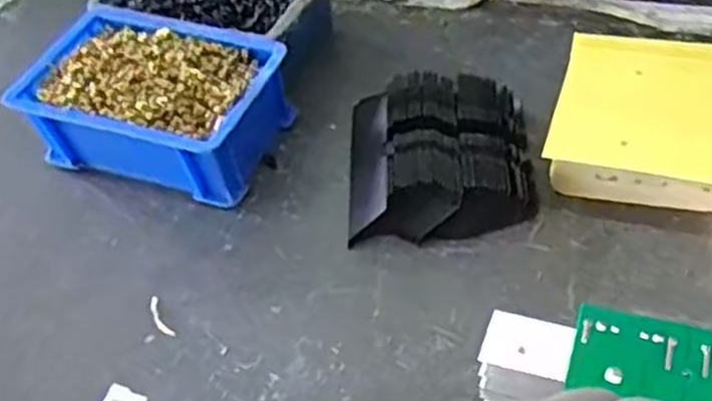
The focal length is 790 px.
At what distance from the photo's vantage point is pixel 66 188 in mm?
540

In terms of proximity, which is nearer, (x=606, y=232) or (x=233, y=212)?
(x=606, y=232)

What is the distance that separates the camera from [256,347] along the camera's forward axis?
0.435 metres

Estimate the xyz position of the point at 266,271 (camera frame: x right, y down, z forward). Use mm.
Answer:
(-51, 41, 473)

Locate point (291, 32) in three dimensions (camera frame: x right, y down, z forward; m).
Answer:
(-0.042, -0.113, 0.553)

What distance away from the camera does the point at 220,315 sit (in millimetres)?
452

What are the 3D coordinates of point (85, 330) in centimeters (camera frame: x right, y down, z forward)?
(-14.4, 7.1, 45.1)

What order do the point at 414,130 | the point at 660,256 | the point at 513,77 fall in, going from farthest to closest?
the point at 513,77 > the point at 414,130 > the point at 660,256

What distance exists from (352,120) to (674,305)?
9.71 inches

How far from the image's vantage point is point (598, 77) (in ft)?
1.545

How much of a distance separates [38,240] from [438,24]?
0.317 meters

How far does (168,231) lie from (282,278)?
8.3cm

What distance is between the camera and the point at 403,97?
19.99 inches

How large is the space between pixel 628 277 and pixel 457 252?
99mm

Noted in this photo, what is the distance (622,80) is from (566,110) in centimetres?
4.3

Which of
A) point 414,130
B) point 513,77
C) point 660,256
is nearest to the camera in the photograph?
point 660,256

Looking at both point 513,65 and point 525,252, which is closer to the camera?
point 525,252

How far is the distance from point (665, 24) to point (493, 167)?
23.5 cm

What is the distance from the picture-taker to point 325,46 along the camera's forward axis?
612mm

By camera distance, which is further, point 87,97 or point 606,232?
point 87,97

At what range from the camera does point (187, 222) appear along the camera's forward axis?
19.89 inches

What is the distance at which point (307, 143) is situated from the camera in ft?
1.782

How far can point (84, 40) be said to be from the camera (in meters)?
0.560
